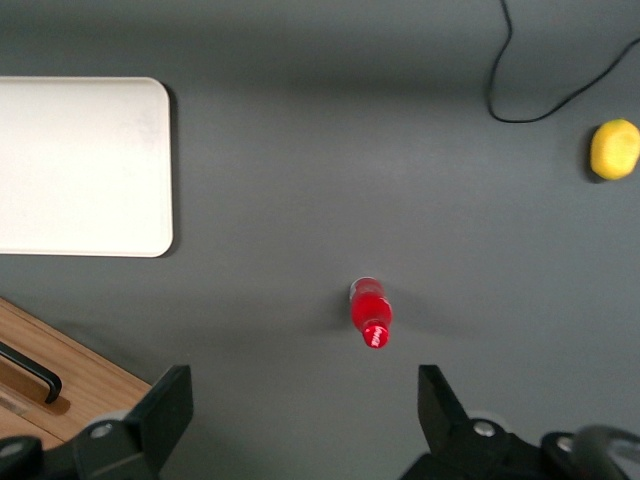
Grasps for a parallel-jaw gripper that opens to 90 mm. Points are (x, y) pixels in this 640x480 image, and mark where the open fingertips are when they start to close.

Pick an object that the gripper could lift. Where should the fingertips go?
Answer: [[344, 334], [401, 311]]

